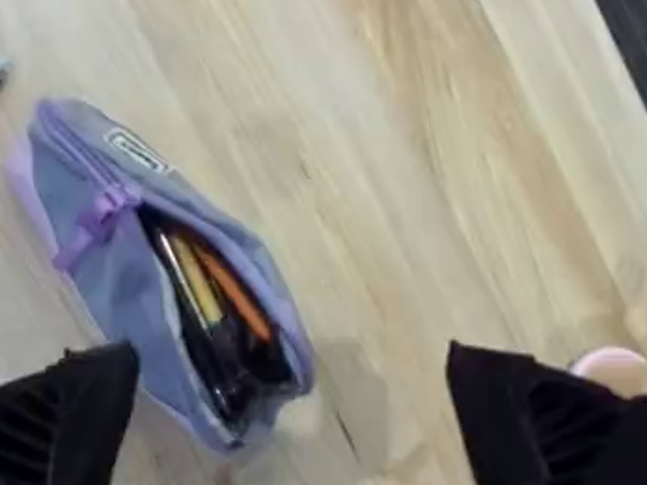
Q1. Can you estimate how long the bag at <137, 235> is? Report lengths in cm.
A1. 21.1

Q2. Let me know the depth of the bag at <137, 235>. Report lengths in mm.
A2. 323

